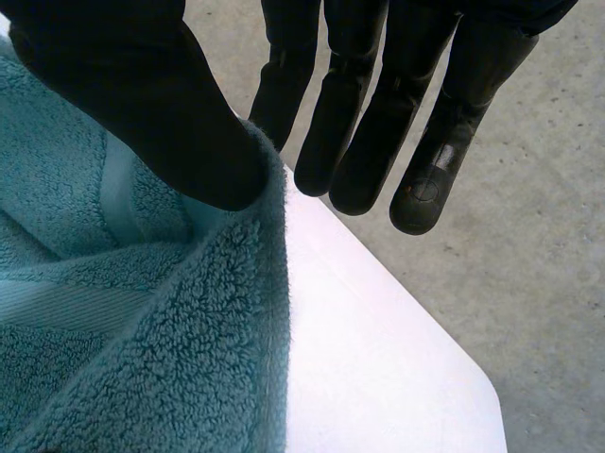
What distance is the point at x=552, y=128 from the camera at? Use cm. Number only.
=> 54.5
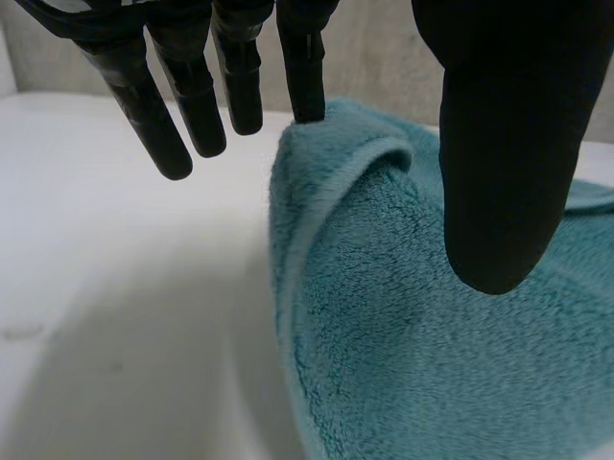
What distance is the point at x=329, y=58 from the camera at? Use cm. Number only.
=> 67.5
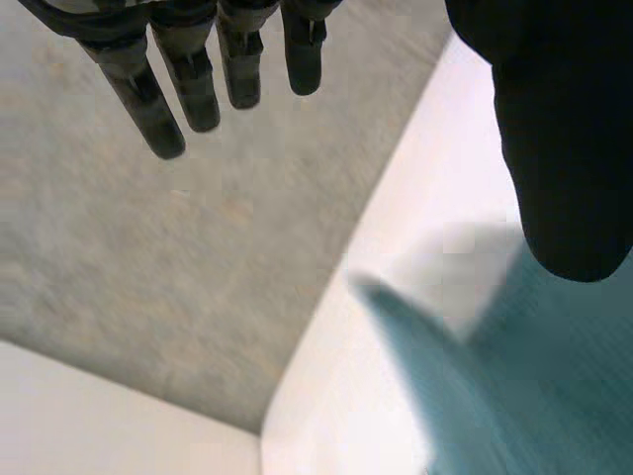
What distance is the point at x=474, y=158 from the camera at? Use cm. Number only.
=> 31.8
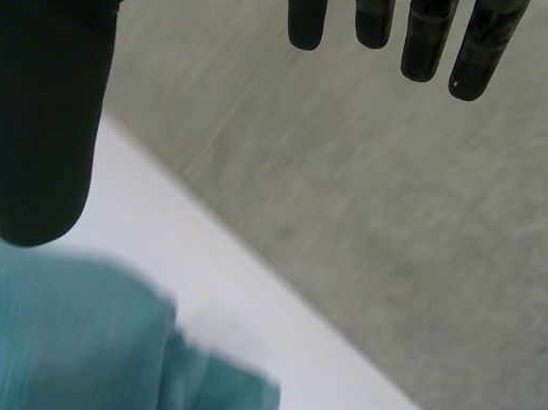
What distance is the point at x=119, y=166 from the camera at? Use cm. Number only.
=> 69.8
